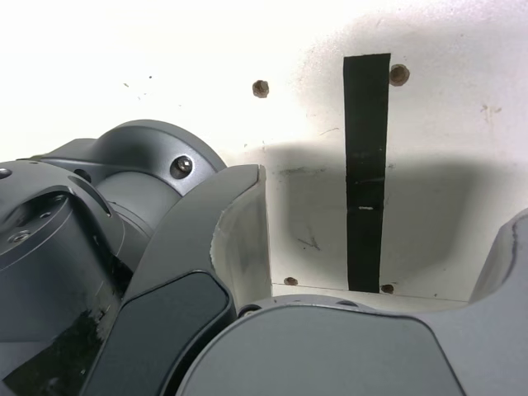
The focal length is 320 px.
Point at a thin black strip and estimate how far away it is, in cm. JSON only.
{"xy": [365, 73], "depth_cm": 14.5}
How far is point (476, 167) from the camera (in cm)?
15.5
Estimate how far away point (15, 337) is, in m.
0.10
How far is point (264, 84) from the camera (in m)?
0.16
